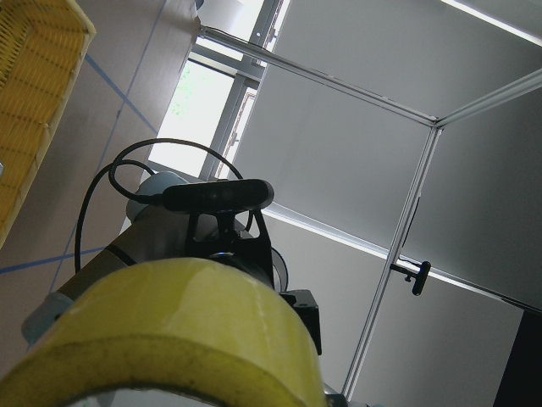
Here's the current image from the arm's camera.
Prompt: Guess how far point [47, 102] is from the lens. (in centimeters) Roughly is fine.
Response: 52 cm

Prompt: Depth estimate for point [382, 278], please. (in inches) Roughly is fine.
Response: 55 in

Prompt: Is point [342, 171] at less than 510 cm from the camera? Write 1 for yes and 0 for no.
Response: 1

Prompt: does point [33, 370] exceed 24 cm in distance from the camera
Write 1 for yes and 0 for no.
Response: 0

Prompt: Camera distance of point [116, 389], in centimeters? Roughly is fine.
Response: 11 cm

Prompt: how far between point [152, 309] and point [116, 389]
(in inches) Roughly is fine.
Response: 1 in

